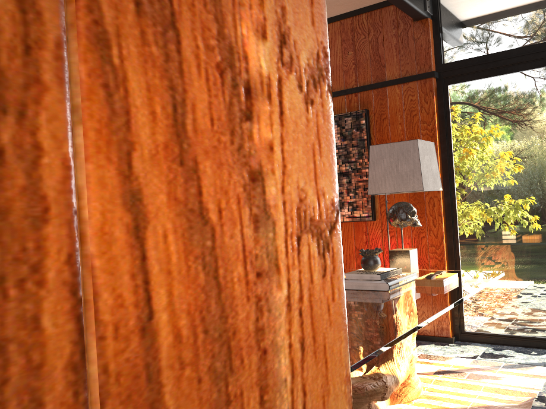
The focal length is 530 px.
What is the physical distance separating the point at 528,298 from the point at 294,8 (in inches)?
152

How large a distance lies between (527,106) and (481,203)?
2.36ft

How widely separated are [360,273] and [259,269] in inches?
96.8

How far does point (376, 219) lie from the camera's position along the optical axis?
163 inches

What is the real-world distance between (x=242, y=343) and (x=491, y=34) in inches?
158

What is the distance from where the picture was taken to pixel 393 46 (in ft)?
13.2

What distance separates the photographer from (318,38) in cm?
26

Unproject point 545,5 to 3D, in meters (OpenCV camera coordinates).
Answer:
(1.79, -1.31, 3.50)

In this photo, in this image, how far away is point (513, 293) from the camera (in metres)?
3.66

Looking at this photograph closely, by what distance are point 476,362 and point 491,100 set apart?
178 cm

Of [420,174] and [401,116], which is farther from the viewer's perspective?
[401,116]

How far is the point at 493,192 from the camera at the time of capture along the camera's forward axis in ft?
12.2

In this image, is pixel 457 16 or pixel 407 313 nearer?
pixel 407 313

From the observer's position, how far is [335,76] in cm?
430

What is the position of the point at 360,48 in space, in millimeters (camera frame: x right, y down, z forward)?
(689, -1232, 4174)

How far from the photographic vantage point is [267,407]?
0.21m

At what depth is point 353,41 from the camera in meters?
4.21

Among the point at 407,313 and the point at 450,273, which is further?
the point at 450,273

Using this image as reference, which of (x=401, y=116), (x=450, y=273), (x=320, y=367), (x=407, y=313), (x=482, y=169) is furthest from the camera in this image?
(x=401, y=116)

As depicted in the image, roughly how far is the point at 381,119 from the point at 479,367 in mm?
1904

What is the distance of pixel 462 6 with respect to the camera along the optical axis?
380 centimetres

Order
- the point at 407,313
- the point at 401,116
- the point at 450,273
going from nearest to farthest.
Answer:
the point at 407,313
the point at 450,273
the point at 401,116

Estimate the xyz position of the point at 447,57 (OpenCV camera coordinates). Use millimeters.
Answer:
(1270, -1071, 3874)
